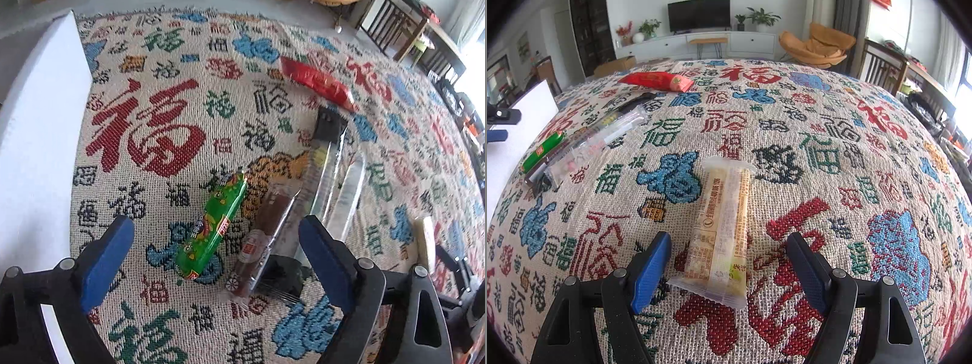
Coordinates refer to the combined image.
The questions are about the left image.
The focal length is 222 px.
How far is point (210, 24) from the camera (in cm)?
31.5
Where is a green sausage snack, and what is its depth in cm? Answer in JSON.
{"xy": [212, 226], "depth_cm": 15.2}
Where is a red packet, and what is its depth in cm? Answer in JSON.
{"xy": [317, 82], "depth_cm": 24.1}
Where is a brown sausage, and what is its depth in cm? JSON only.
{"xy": [260, 240], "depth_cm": 15.8}
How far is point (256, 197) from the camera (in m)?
0.19
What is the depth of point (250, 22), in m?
0.34
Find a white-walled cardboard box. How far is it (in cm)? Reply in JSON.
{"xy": [33, 161], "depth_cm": 10.7}
